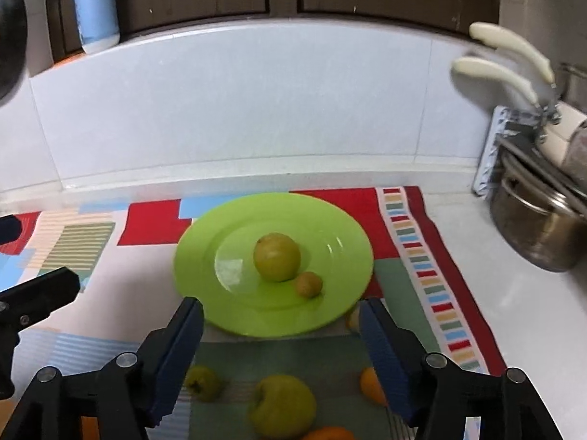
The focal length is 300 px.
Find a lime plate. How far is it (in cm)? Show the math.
Position in the image: (336, 235)
Edge pixels: (173, 265), (373, 265)
Span in the image = 373 − 173 = 200 px
Real span ≈ 21.6 cm
Depth = focal length × real span / span in the image = 300 × 21.6 / 200 = 32.4 cm
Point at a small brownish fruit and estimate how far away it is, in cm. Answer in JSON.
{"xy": [307, 284], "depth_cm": 27.9}
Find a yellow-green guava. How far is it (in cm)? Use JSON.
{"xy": [277, 256], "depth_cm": 28.7}
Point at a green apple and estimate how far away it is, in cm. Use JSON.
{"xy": [281, 406], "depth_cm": 17.0}
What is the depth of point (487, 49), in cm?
33.2
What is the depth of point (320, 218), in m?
0.37
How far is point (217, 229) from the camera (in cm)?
36.5
